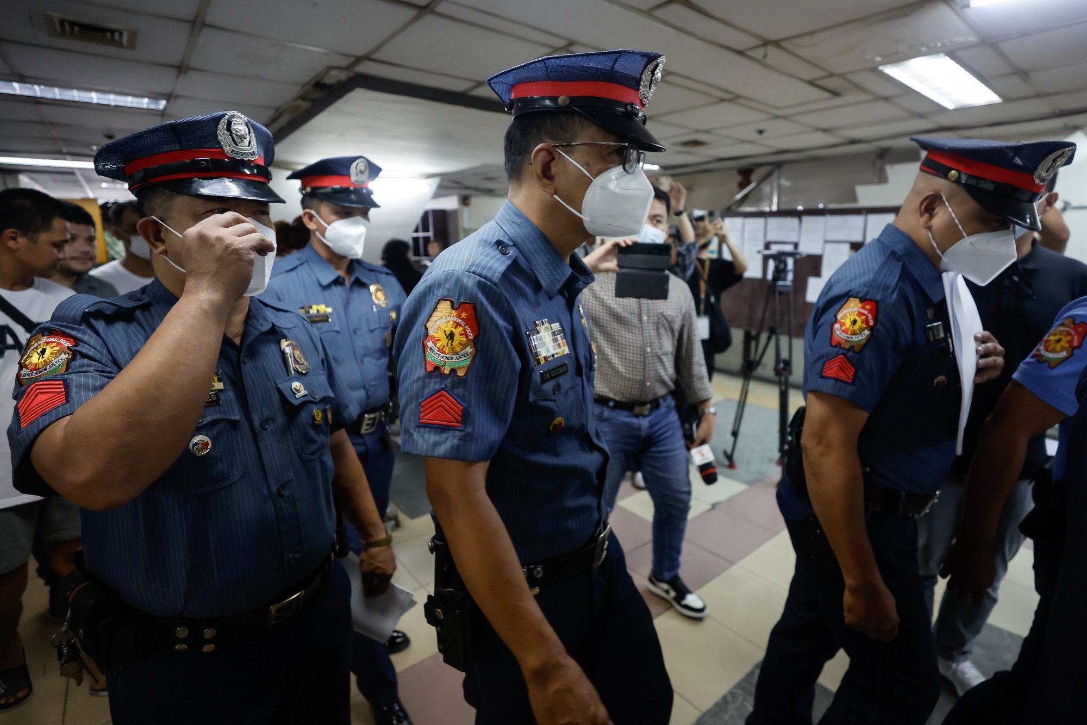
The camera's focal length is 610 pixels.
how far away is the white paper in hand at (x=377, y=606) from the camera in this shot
115.5 centimetres
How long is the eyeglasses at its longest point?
14.4 centimetres
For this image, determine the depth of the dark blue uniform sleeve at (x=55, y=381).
75.6 centimetres
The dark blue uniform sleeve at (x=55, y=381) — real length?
25.2 centimetres
